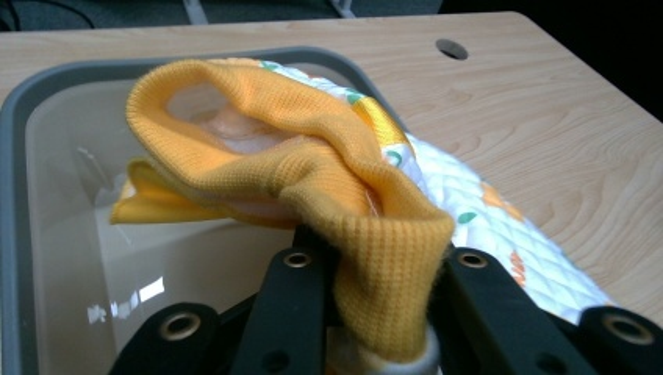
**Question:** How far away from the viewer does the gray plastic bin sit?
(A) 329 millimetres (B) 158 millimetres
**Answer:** B

